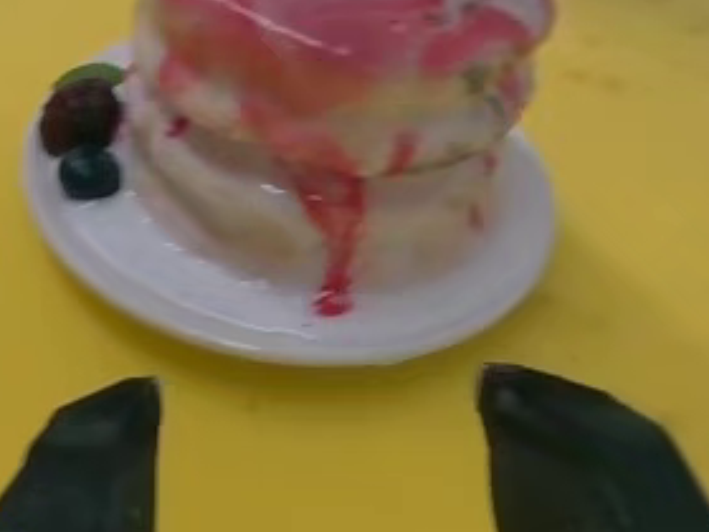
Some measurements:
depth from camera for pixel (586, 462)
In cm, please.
7.9 centimeters

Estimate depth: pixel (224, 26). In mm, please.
178 millimeters

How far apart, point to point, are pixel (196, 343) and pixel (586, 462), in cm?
12.7 centimeters

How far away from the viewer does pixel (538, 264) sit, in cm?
21.9 centimeters

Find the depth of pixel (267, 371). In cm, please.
20.6 centimeters

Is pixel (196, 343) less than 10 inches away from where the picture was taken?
yes

